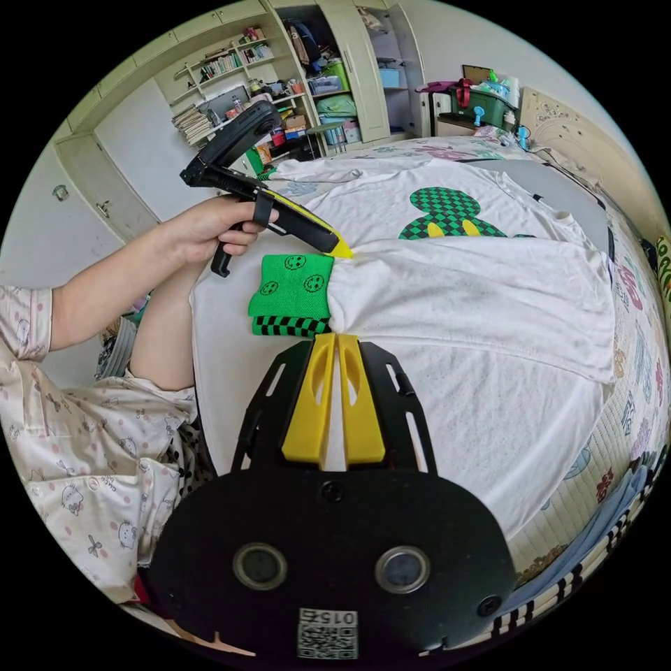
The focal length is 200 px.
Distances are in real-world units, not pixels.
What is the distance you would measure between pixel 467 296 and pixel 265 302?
0.410m

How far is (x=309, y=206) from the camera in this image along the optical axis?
602mm

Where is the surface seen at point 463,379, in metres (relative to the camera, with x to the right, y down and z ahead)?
(0.204, 0.058, 0.259)

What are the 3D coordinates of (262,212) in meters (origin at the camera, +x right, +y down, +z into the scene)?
(-0.136, -0.256, 0.327)

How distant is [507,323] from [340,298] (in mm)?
317

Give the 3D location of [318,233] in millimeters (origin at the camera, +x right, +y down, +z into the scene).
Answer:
(-27, -227, 380)

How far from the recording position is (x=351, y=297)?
0.360 m

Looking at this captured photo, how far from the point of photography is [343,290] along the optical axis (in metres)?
0.364

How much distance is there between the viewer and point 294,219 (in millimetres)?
357

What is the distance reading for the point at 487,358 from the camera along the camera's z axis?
260 mm

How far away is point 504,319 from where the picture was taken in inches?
10.73

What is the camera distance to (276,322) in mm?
391

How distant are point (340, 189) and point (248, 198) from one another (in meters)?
0.446

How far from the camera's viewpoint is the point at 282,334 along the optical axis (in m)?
0.401

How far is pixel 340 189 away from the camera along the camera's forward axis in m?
0.618

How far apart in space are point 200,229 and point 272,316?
0.250m

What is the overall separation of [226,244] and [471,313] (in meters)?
0.523

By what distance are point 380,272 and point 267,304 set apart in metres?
0.248
